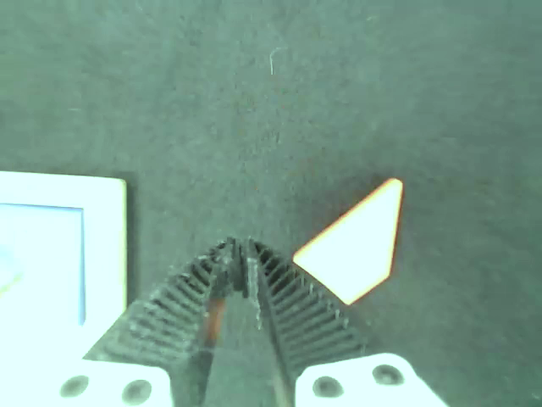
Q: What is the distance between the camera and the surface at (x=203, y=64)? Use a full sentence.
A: The camera sees the surface at (x=203, y=64) at a depth of 14cm.
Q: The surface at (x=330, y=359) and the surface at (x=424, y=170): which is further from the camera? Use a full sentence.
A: Of the surface at (x=330, y=359) and the surface at (x=424, y=170), the camera is farther from the surface at (x=424, y=170).
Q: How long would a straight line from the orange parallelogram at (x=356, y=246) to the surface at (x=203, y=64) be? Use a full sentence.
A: Measured in 3D, the distance from the orange parallelogram at (x=356, y=246) to the surface at (x=203, y=64) is 9cm.
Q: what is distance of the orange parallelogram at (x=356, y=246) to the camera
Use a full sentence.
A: Along the camera's viewing axis, the orange parallelogram at (x=356, y=246) is 15cm out.
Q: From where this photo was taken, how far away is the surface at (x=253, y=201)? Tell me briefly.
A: The camera is separated from the surface at (x=253, y=201) by 15cm.
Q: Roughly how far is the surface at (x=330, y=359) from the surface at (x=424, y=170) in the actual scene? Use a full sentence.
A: In the real scene, the surface at (x=330, y=359) and the surface at (x=424, y=170) are separated by 9cm, point to point.
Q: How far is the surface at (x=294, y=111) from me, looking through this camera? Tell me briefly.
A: The surface at (x=294, y=111) is at a depth of 15cm.
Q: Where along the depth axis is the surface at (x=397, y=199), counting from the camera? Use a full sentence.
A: The z-distance from the camera to the surface at (x=397, y=199) is 14cm.
